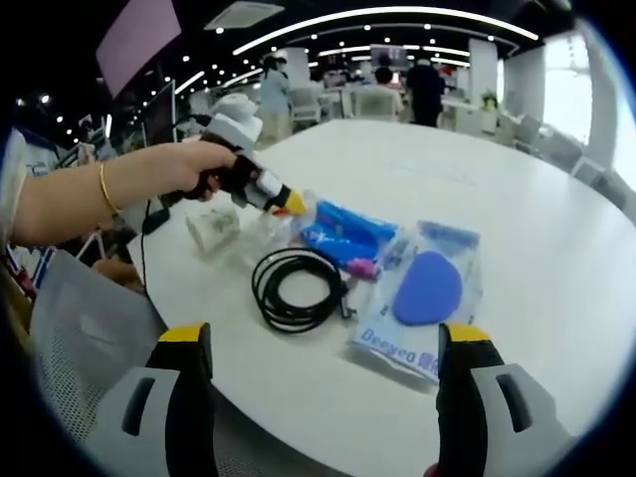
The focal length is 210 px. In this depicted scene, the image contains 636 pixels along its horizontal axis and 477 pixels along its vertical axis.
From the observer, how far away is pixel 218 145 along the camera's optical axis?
20.6cm

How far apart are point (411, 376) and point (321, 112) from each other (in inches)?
123.34

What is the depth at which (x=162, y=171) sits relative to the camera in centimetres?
16.3

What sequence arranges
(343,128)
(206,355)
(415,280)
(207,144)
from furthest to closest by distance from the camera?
(343,128)
(415,280)
(207,144)
(206,355)

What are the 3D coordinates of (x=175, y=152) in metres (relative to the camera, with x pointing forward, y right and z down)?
(0.168, -0.148, -0.087)

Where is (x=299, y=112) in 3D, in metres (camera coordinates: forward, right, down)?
(2.605, -0.278, -1.792)

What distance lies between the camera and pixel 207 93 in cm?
377.8

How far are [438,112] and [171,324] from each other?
114.88 inches

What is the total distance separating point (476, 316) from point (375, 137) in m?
0.717

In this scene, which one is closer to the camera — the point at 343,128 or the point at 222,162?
the point at 222,162

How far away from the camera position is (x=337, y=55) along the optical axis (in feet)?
7.904

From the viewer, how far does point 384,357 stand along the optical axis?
0.160 meters

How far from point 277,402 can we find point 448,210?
0.390 metres

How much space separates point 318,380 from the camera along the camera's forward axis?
16.9cm

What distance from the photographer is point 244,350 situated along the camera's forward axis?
0.657 ft

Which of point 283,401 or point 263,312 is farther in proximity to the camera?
point 263,312

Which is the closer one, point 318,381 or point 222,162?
point 318,381

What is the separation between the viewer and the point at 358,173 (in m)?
0.477

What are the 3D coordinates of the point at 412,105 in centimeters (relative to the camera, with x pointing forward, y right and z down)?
(204.0, 116.5, -165.2)

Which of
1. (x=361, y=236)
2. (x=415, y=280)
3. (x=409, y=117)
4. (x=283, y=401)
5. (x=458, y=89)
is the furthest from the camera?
(x=458, y=89)

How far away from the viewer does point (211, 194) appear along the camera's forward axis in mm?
244

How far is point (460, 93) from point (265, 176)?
18.977 ft

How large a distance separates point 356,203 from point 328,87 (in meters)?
3.489
